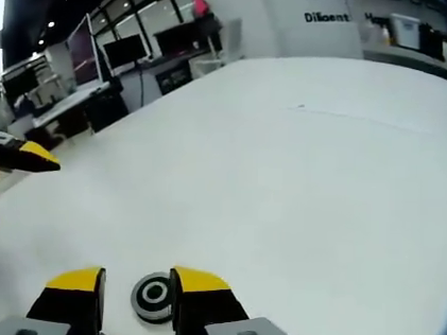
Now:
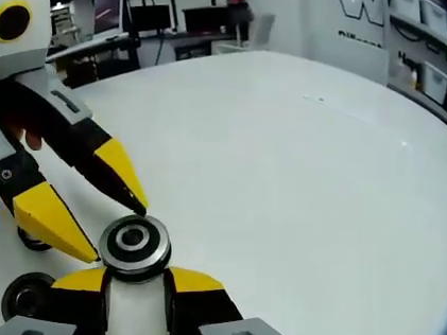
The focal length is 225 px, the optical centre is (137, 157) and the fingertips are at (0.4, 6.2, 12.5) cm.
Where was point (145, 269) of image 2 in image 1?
[165, 315]
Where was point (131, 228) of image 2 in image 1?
[153, 285]
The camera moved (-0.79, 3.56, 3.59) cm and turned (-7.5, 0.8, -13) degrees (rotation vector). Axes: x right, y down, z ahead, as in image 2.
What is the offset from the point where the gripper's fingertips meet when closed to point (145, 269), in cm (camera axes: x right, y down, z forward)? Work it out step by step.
Match in image 1: (165, 315)
Lens distortion: too large to triangulate
Depth by eye ≈ 11.1 cm
Right of the camera ≈ 0.4 cm
Down from the camera ≈ 6.0 cm
Offset = (right, down, depth) - fingertips = (0.4, 6.0, 11.1) - (0.4, 6.2, 12.5) = (0.0, -0.2, -1.4) cm
Between the fingers? yes
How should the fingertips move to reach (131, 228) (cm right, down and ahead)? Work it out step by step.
Match in image 1: (153, 285)
Lens distortion: too large to triangulate
Depth by eye ≈ 13.2 cm
Right of the camera = (x - centre x) × depth / focal length = (131 - 137) × 13.2 / 225 = -0.4 cm
Down from the camera = (y - centre y) × depth / focal length = (228 - 157) × 13.2 / 225 = 4.2 cm
Offset = (right, down, depth) - fingertips = (-0.4, 4.2, 13.2) - (0.4, 6.2, 12.5) = (-0.8, -2.0, 0.7) cm
Between the fingers? no
